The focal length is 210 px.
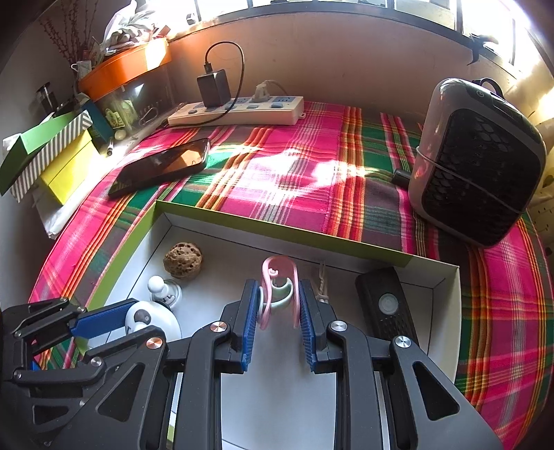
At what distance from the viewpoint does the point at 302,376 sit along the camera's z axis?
0.107 m

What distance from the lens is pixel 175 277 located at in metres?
0.143

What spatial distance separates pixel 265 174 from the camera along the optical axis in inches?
8.62

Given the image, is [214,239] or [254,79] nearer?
[214,239]

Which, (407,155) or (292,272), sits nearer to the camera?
(292,272)

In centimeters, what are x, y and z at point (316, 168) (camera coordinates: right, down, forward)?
(4.4, -6.8, 21.8)

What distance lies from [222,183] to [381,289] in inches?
7.12

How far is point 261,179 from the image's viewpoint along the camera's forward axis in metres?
0.215

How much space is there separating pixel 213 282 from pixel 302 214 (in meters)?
0.092

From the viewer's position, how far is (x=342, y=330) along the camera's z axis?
2.93 inches

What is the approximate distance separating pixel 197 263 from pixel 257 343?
0.225 ft

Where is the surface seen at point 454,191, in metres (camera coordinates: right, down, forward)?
(0.137, -0.031, 0.119)

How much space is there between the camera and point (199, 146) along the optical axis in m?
0.259

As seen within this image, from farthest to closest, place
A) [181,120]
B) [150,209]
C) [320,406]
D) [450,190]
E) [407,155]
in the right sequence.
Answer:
[181,120]
[407,155]
[150,209]
[450,190]
[320,406]

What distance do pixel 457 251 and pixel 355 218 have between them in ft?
0.347

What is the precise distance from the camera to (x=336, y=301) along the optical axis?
13.3 centimetres

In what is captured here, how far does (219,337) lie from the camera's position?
7.2 centimetres
